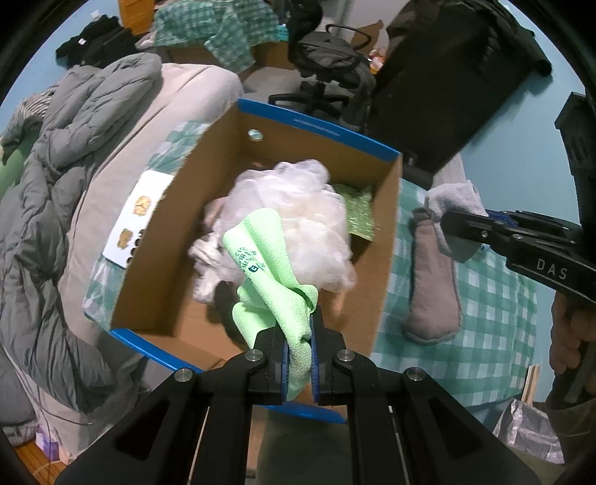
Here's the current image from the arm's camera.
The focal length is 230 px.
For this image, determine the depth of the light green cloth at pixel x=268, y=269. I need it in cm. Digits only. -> 11.6
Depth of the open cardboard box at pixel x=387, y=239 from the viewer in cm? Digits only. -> 22.2
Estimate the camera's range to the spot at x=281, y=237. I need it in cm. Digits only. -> 12.4
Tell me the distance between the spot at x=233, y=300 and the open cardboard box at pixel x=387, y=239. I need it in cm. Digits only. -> 16.6
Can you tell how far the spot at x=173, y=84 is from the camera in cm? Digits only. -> 70.8
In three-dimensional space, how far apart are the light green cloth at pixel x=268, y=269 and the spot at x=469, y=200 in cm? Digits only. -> 15.3
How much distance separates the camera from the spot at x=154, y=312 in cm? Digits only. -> 22.1
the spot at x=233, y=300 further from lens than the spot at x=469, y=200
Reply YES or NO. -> YES
